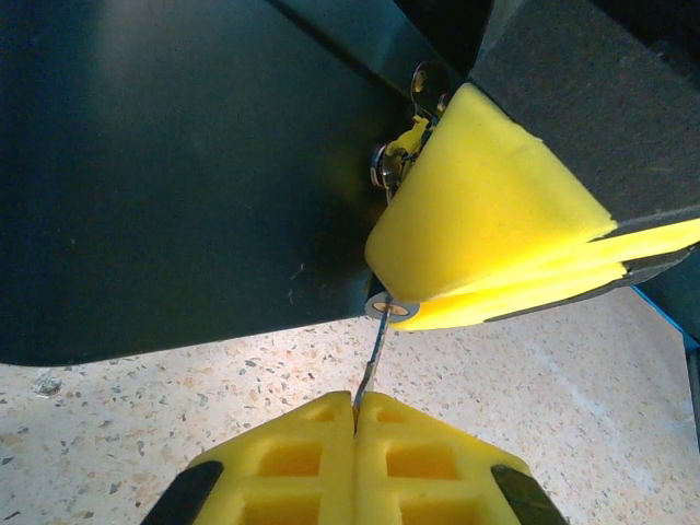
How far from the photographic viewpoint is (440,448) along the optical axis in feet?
0.23

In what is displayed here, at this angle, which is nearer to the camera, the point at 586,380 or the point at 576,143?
the point at 576,143

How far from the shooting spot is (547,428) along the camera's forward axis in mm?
265

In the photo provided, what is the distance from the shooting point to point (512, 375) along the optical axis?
285mm

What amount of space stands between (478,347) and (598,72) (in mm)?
249

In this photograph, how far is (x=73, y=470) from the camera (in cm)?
12.6

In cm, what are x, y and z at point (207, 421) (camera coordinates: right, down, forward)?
(-5.3, 5.9, 15.7)

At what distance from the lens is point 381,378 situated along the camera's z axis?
0.720 feet

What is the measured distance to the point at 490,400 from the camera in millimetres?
254

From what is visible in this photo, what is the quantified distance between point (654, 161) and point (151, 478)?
15.5cm

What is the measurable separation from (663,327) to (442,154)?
616mm

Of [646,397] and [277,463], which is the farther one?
[646,397]

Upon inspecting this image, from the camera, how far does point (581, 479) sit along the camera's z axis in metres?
0.25

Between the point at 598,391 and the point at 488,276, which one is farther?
the point at 598,391

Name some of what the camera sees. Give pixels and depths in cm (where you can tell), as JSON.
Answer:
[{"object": "slim dark metal key", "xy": [376, 346]}, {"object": "tiny brass padlock", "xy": [381, 307], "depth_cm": 9.6}]

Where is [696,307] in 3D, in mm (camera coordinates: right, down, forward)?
(498, 66, 606)

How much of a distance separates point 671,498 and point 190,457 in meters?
0.32

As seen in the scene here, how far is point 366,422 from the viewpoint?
0.251ft
